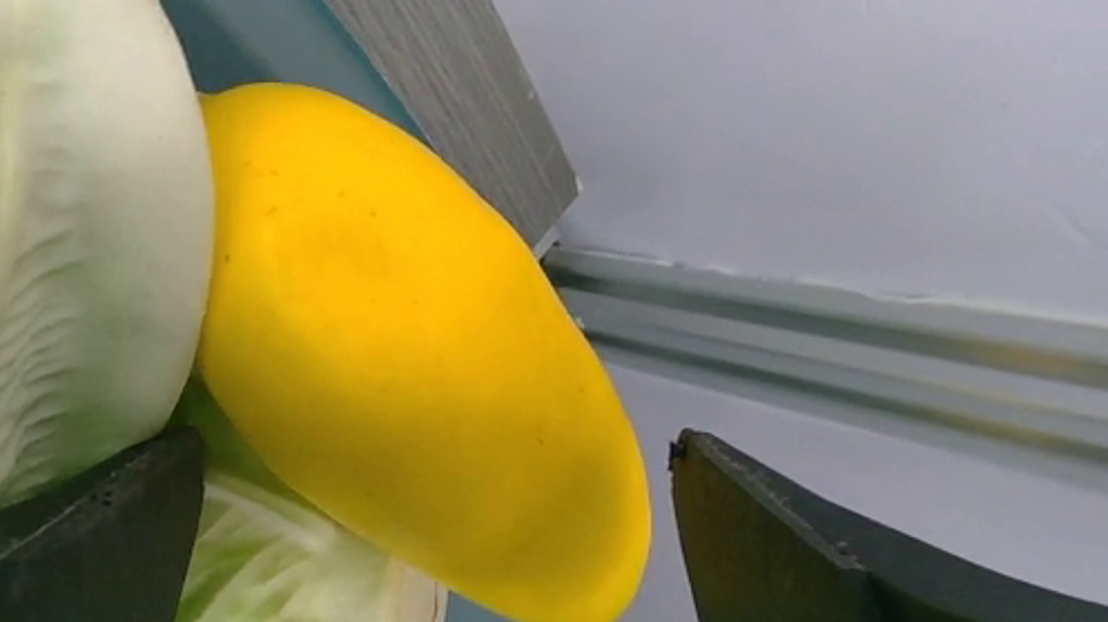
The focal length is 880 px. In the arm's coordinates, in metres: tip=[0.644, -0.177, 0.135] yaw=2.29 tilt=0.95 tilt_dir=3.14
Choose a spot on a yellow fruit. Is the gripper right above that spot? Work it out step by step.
Yellow fruit: at (393, 351)
Spot straight below the gripper: (428, 454)
Error right in the picture ≈ -0.016 m
Error up in the picture ≈ 0.022 m
Picture right, in the arm's axes = (cos(yaw), sin(yaw)) = (cos(2.29), sin(2.29)) = (-0.659, 0.752)
Picture up, in the arm's axes = (-sin(yaw), cos(yaw)) = (-0.752, -0.659)
Move = error right * picture right + error up * picture up = -0.016 * (-0.659, 0.752) + 0.022 * (-0.752, -0.659) = (-0.006, -0.027) m
New position = tip + move = (0.644, -0.177) + (-0.006, -0.027) = (0.638, -0.204) m
Distance to move = sqrt((-0.006)^2 + (-0.027)^2) = 0.028 m
Lined up (within 0.02 m)? 0.028 >= 0.02, so no
